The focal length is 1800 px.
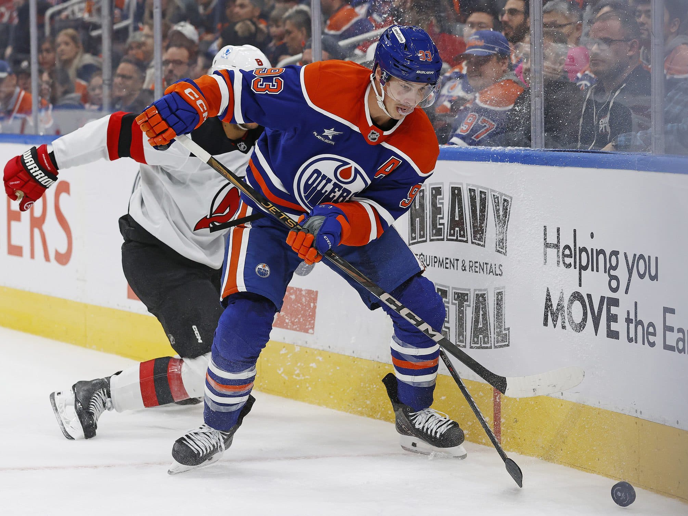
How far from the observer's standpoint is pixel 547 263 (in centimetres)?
517

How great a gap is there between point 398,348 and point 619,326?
76cm

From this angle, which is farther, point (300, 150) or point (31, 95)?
point (31, 95)

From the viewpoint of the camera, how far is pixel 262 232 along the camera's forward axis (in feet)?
16.4

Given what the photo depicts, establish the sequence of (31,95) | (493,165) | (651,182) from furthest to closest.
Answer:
(31,95) > (493,165) > (651,182)

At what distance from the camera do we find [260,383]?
6.96 meters

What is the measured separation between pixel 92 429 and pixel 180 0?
9.72 ft

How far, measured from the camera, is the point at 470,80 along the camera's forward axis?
5965 mm

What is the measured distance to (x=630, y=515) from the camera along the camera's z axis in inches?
168

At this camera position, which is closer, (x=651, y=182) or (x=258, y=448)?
(x=651, y=182)

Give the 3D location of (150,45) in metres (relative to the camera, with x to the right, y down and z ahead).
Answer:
(-0.88, -0.96, 8.15)

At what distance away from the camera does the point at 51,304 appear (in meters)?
8.68

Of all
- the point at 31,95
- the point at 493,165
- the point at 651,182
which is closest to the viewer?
the point at 651,182

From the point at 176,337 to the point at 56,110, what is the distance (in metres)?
3.77

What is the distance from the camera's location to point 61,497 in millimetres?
4504

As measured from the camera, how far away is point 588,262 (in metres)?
4.94

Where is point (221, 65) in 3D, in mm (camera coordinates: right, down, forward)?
(-383, -606, 5668)

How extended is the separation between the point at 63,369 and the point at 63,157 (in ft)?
7.40

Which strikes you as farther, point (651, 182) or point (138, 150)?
point (138, 150)

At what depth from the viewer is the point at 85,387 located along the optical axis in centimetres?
560

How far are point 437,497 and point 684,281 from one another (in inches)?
32.6

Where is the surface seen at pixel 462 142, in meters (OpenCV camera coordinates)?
(0.39, -0.38, 5.93)

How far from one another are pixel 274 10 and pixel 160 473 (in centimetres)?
288
